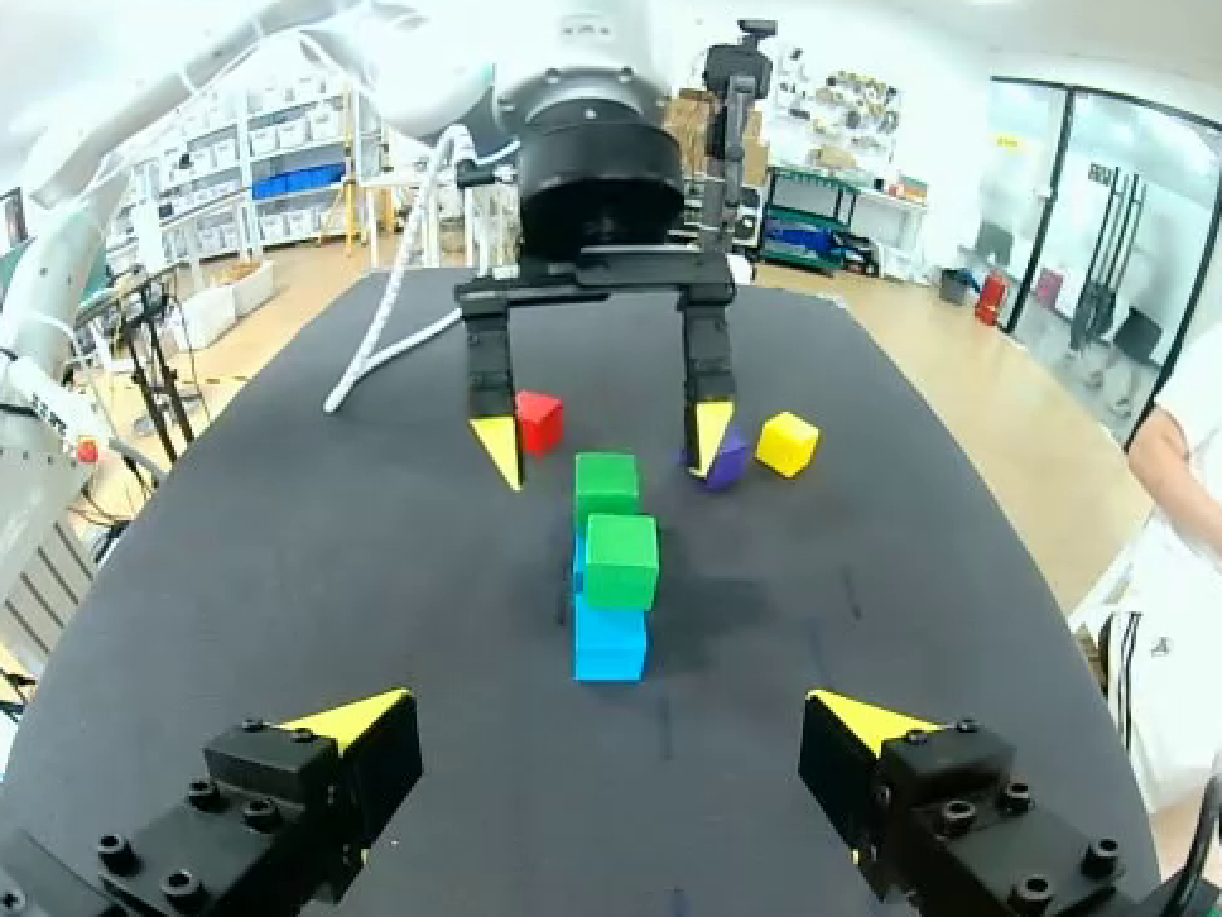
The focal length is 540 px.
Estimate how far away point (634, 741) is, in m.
0.216
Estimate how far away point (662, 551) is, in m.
0.303
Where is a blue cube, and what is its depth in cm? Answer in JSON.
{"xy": [609, 637], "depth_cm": 22.3}
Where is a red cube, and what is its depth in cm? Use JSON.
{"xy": [539, 410], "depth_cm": 34.8}
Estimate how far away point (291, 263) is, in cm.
316.8
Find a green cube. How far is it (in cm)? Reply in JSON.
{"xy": [622, 541], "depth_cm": 22.3}
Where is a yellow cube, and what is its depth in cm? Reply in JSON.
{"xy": [791, 440], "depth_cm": 35.3}
